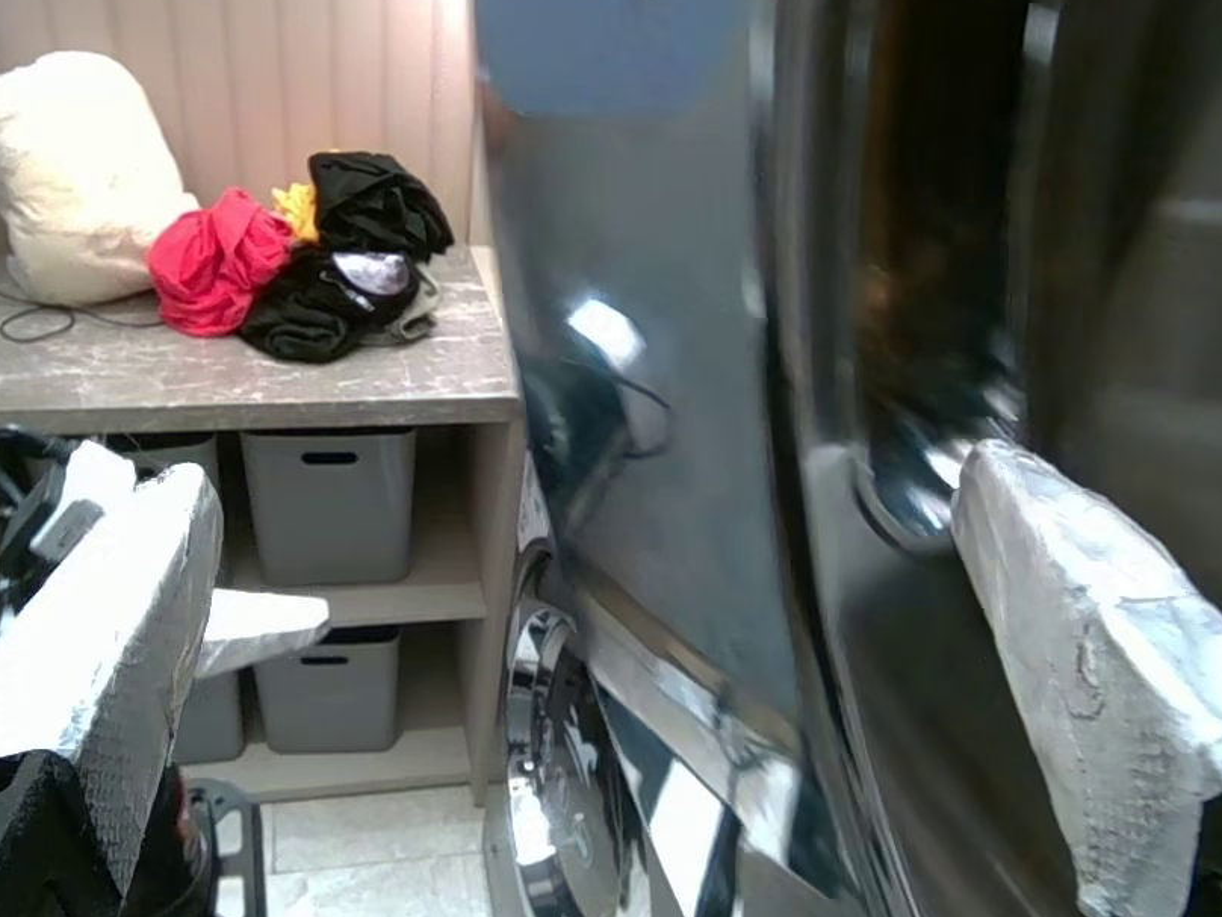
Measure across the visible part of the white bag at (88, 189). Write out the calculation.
Actual size ≈ 33.8 cm
Edges: (45, 55), (123, 295)
Size in pixels = sqrt((123 - 45)^2 + (295 - 55)^2) = 252 px
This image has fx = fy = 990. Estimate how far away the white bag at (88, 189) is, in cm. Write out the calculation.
Depth = focal length * actual size / size in pixels = 990 * 33.8 / 252 = 132.8 cm
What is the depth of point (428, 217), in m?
1.408
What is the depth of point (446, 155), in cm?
166.2
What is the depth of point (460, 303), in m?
1.488
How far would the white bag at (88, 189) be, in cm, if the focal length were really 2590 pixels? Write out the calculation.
Depth = focal length * actual size / size in pixels = 2590 * 33.8 / 252 = 347.4 cm
